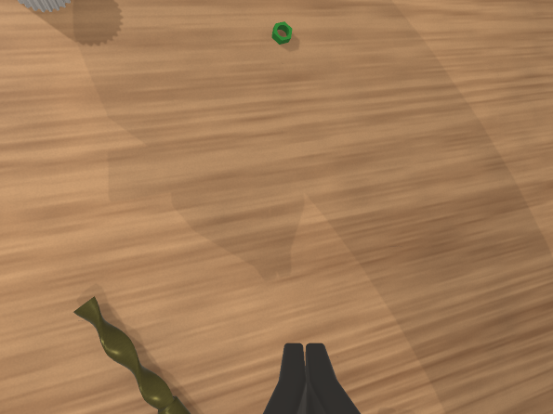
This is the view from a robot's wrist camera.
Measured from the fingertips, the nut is 16.8 cm away.
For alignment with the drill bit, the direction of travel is left.
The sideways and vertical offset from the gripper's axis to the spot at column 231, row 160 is 3.3 cm left and 6.8 cm up.
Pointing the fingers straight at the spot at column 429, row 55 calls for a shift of 8.5 cm right and 12.7 cm up.
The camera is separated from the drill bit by 16.2 cm.
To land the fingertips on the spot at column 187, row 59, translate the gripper 5.5 cm left, 11.8 cm up and 8.1 cm forward.
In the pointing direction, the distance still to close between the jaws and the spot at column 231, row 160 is 7.1 cm.
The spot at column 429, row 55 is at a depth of 23.4 cm.
